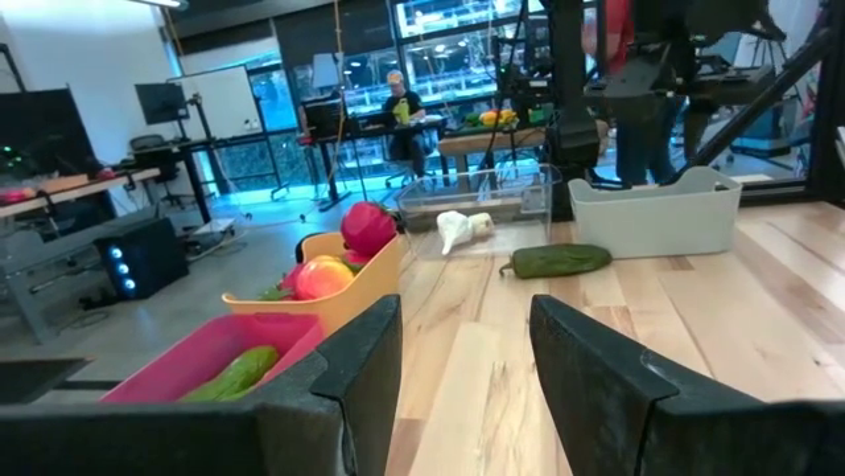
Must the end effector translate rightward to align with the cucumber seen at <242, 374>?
no
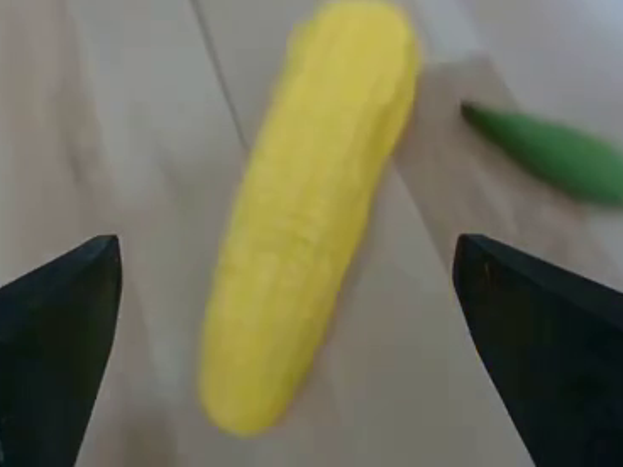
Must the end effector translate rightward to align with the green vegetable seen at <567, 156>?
yes
